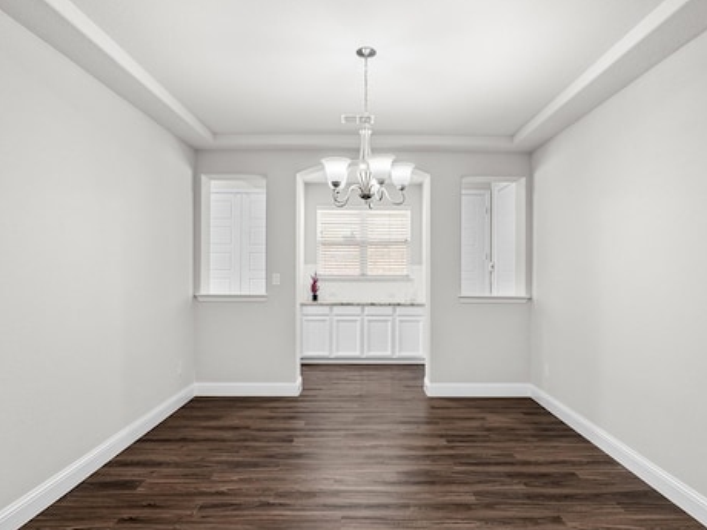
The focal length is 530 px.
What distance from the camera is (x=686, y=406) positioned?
8.92 feet

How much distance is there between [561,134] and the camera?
14.7 feet

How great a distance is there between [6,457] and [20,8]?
2.07 m

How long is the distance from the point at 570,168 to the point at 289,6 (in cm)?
270

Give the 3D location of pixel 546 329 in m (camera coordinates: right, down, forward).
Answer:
(1.77, 0.59, 4.79)

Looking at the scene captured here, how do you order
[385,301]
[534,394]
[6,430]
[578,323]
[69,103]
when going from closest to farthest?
[6,430]
[69,103]
[578,323]
[534,394]
[385,301]

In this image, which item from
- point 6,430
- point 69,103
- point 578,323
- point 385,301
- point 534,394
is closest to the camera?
point 6,430

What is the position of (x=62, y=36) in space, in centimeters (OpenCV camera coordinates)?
(-148, -116, 273)

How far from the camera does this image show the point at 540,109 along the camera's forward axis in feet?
13.7

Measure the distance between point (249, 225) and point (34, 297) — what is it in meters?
5.01

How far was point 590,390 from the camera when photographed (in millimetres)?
3860

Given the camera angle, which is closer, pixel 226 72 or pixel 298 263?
pixel 226 72

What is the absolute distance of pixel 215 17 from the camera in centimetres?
273

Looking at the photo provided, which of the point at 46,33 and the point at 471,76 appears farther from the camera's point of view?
the point at 471,76

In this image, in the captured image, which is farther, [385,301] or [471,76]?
[385,301]

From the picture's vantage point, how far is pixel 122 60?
3148 millimetres

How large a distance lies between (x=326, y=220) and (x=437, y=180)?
2628 millimetres

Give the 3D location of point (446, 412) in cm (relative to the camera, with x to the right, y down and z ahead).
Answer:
(84, 132, 470)

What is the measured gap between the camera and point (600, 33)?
2.84 metres

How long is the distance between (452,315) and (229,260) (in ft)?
12.2

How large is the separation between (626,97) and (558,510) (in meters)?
2.54

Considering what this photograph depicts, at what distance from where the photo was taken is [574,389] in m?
4.16

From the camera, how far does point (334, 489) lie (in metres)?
3.04
